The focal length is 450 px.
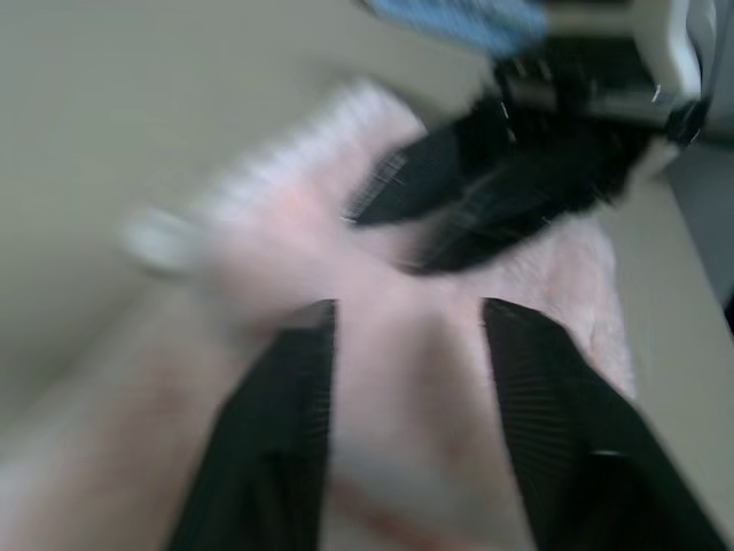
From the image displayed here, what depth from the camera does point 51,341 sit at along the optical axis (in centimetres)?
10.4

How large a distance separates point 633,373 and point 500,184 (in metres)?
0.074

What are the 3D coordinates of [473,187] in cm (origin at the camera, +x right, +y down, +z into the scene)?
(3.1, -2.7, 13.5)

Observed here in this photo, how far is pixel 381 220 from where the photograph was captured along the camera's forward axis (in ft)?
0.455

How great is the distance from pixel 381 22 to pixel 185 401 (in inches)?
11.50

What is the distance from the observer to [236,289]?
4.59 inches

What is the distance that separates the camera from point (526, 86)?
0.148 m

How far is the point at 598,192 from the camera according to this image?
0.143 metres

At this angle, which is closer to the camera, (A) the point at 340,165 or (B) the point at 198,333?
(B) the point at 198,333

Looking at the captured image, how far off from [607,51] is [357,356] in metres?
0.121

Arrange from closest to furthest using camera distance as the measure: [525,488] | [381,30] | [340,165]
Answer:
[525,488], [340,165], [381,30]

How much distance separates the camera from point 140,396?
0.099 m

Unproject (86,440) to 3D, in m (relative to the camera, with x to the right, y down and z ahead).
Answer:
(-0.057, 0.033, 0.091)

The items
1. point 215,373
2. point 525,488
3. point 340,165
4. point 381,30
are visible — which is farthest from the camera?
point 381,30

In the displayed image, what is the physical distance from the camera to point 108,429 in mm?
93

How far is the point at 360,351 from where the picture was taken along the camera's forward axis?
0.110 metres

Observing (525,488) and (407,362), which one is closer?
(525,488)

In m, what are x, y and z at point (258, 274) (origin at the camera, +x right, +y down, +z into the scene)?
(-0.028, -0.001, 0.119)

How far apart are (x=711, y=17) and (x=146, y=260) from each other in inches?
7.05

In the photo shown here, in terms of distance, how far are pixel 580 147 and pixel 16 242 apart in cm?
16.5

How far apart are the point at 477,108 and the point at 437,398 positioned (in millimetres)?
104

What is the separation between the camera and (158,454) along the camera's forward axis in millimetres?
92

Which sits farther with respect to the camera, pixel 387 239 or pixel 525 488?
pixel 387 239
